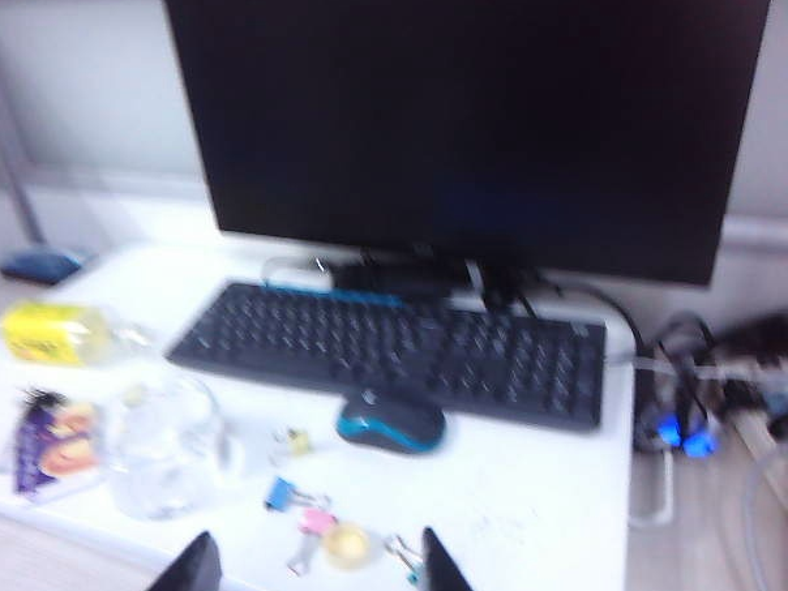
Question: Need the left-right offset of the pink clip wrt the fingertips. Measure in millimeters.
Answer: left: 43 millimetres

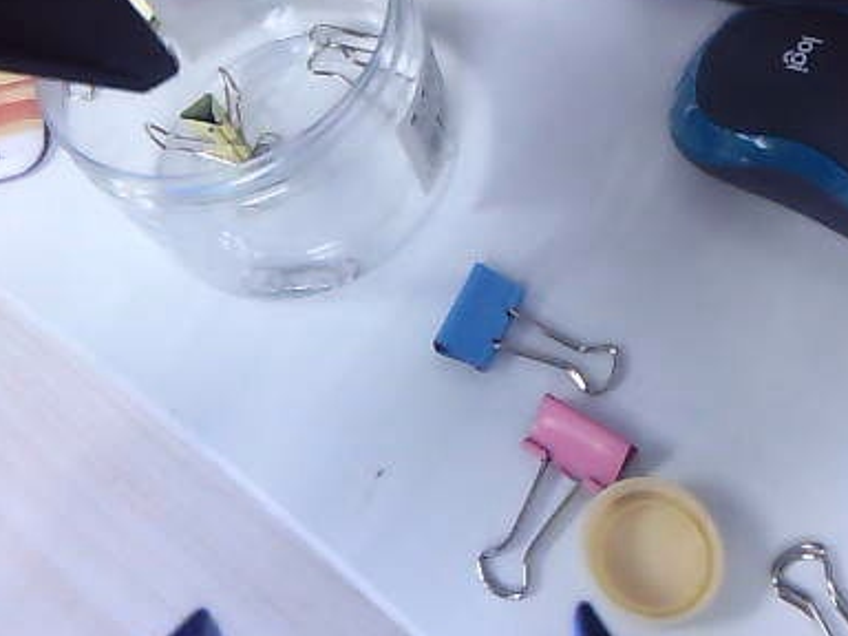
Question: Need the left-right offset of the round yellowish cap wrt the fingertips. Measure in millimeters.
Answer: right: 44 millimetres

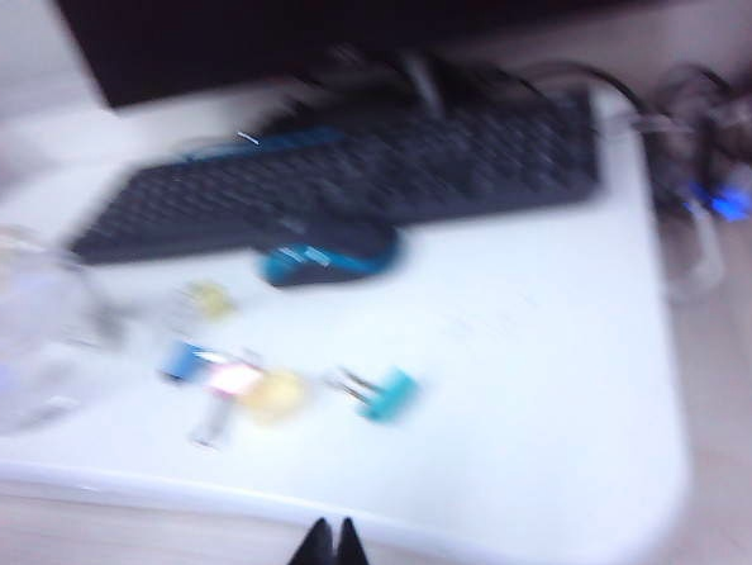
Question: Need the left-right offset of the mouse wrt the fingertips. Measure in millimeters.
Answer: left: 37 millimetres

